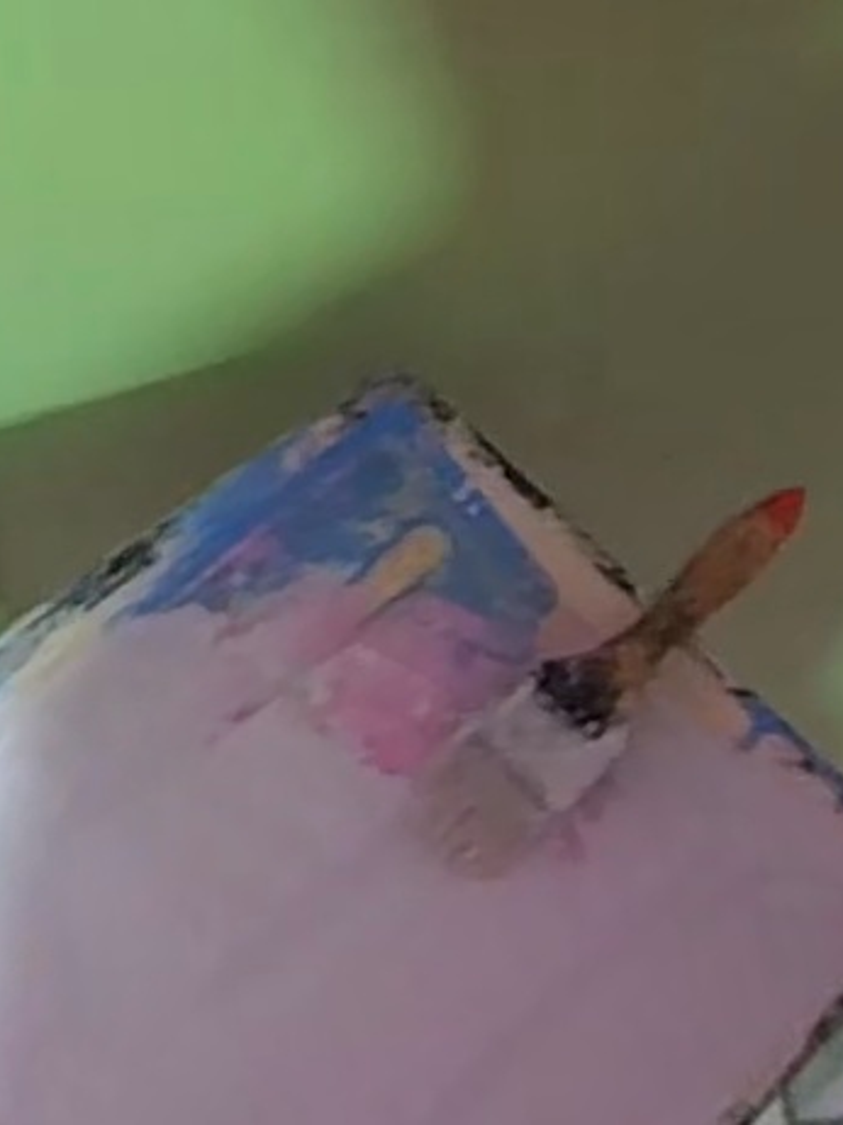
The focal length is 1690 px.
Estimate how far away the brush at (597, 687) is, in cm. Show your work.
Opposite edges: (438, 849), (802, 488)
Real size across the line of sight ≈ 18.4 cm
Size in the image = √((802 - 438)² + (849 - 488)²) = 513 px
Depth = focal length × real size / size in the image = 1690 × 18.4 / 513 = 60.6 cm
